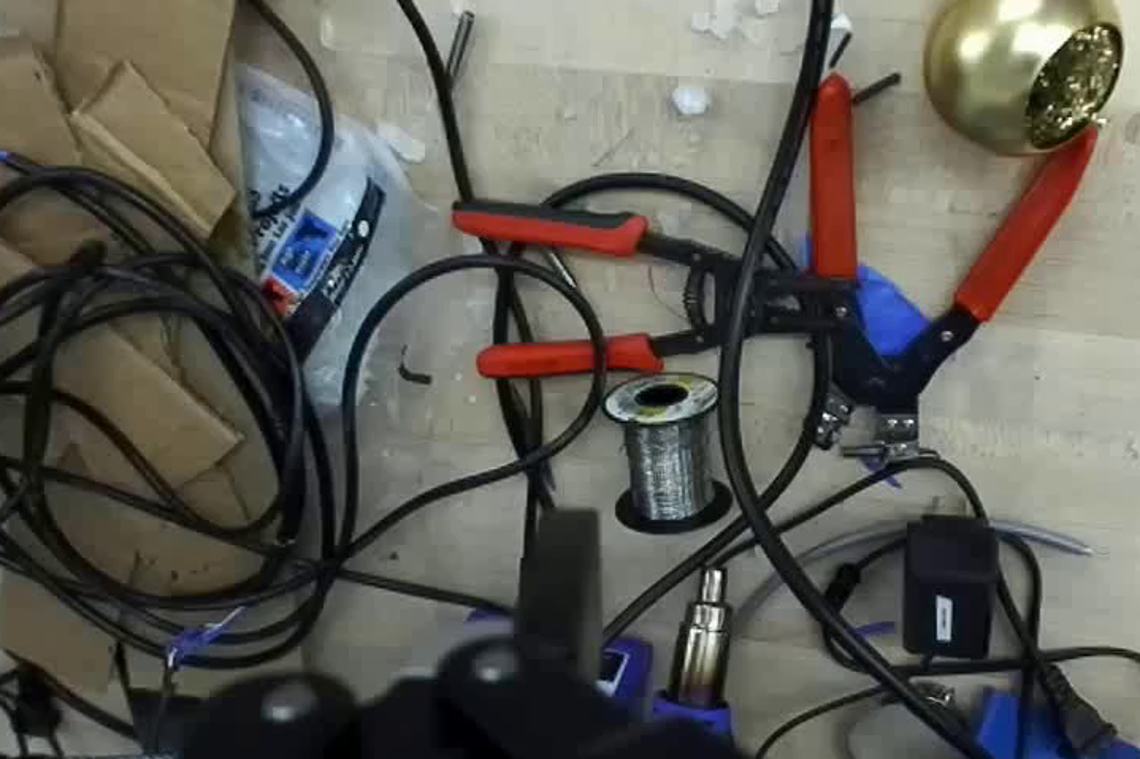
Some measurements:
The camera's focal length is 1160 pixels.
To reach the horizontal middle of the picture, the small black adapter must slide left.
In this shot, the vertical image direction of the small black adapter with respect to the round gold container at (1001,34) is down.
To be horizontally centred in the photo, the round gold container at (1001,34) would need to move left.
